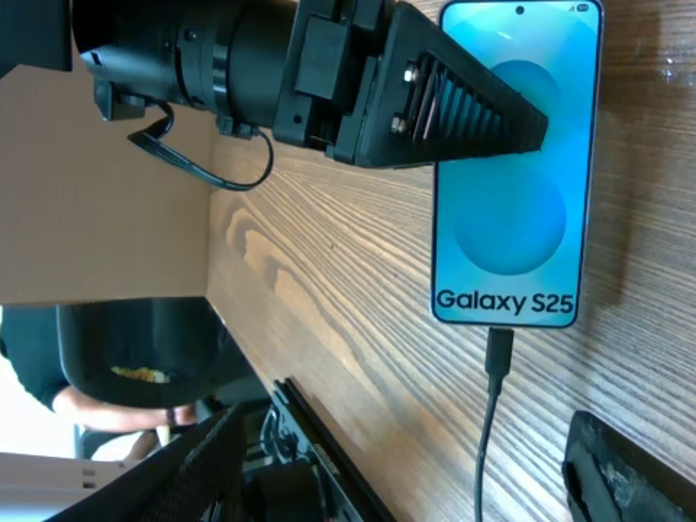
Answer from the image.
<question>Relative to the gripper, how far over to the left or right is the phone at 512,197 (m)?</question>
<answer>That's 0.047 m to the right.</answer>
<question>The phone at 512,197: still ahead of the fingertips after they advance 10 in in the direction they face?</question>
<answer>no</answer>
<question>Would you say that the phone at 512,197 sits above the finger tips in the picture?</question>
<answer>Yes.</answer>
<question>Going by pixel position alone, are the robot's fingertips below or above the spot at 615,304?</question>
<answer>The robot's fingertips appear below the spot at 615,304 in the picture.</answer>
